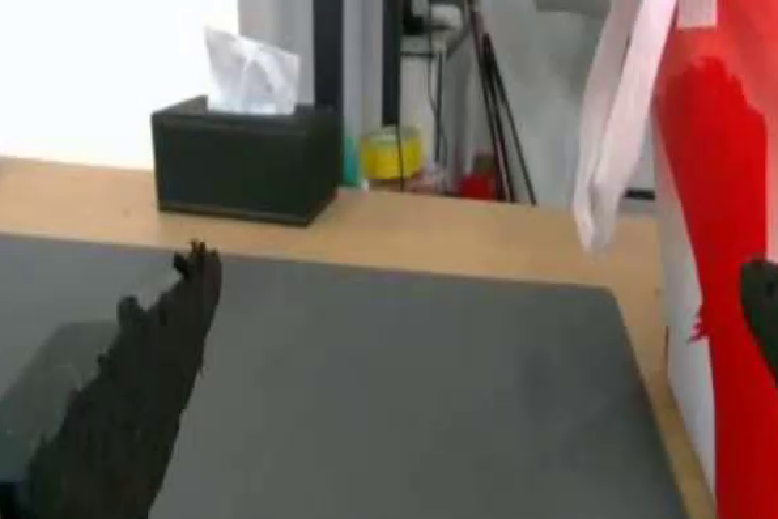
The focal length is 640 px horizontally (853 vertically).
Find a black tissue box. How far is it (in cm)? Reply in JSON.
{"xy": [222, 164], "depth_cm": 77.1}
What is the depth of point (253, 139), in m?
0.76
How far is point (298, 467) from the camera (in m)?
0.42
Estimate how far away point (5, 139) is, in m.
0.99
